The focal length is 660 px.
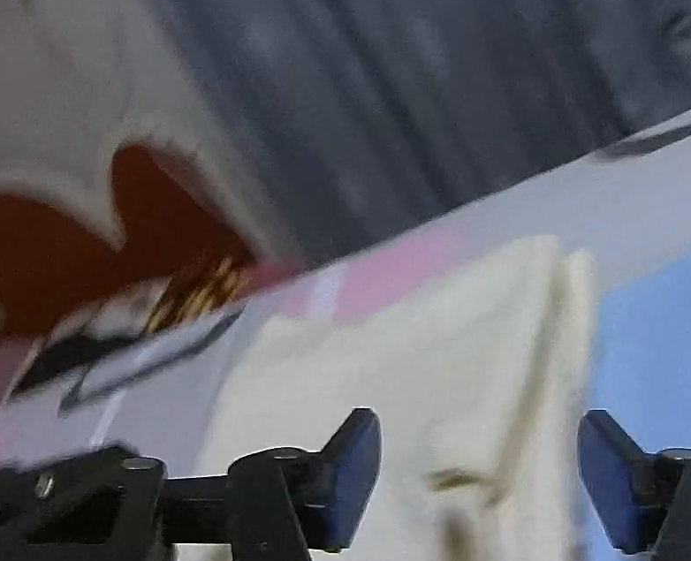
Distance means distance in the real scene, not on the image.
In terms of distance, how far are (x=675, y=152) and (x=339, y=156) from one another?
988 millimetres

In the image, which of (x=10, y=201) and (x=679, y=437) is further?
(x=10, y=201)

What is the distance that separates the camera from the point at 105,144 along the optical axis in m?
1.558

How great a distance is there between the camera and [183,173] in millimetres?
1492

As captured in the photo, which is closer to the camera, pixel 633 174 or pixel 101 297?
pixel 633 174

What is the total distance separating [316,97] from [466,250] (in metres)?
0.920

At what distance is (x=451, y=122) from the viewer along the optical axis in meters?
1.242

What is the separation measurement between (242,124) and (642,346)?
3.989ft

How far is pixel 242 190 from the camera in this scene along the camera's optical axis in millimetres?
1487

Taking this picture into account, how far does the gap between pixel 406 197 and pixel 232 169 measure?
41.4 cm

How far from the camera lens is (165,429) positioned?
46.3cm

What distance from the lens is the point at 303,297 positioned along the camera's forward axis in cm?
51.3

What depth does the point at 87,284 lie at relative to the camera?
1728mm

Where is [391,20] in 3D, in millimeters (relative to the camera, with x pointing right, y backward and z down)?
(72, -1172, -487)

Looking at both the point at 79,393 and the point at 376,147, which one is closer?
the point at 79,393

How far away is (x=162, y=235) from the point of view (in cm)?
158.3

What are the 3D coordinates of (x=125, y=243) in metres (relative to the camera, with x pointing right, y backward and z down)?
(-0.569, -1.633, -0.092)

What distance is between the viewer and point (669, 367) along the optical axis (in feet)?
0.782

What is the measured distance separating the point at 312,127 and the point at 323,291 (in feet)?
2.815

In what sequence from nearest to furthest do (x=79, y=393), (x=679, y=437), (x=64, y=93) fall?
1. (x=679, y=437)
2. (x=79, y=393)
3. (x=64, y=93)

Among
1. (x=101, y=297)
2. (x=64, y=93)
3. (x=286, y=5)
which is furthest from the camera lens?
(x=101, y=297)

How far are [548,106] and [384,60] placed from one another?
328mm

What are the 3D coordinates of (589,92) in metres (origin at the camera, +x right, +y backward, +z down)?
(0.448, -1.139, -0.357)
